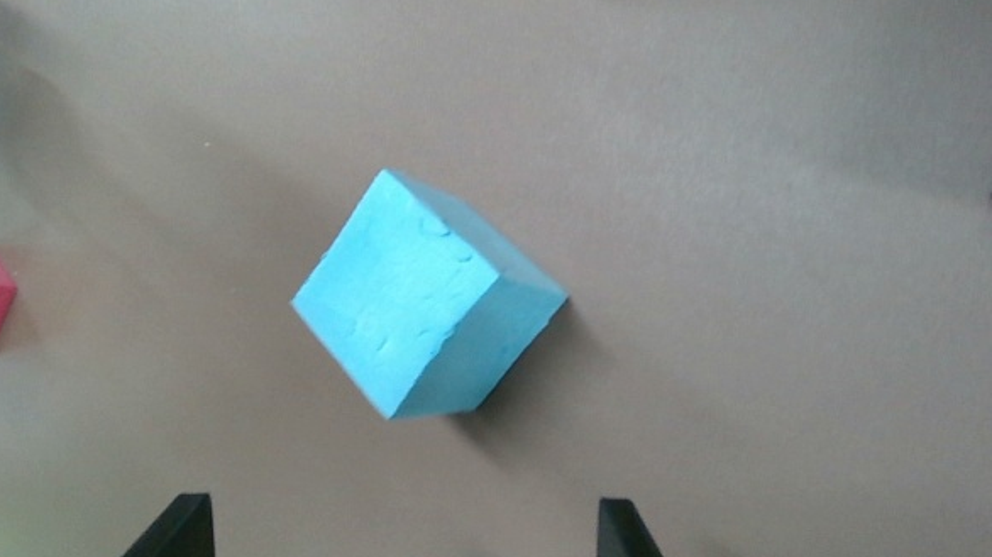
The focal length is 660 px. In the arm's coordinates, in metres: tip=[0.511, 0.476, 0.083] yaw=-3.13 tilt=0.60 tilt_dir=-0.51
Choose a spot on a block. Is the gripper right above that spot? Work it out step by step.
Block: pixel (422, 300)
Spot straight below the gripper: (553, 468)
Error right in the picture ≈ -0.020 m
Error up in the picture ≈ 0.058 m
Picture right, in the arm's axes = (cos(yaw), sin(yaw)) = (cos(-3.13), sin(-3.13)) = (-1.000, -0.012)
Picture up, in the arm's axes = (-sin(yaw), cos(yaw)) = (0.012, -1.000)
Move = error right * picture right + error up * picture up = -0.020 * (-1.000, -0.012) + 0.058 * (0.012, -1.000) = (0.021, -0.058) m
New position = tip + move = (0.511, 0.476) + (0.021, -0.058) = (0.532, 0.418) m
Length of the move = sqrt(0.021^2 + (-0.058)^2) = 0.062 m
Lined up (within 0.02 m)? 0.062 >= 0.02, so no
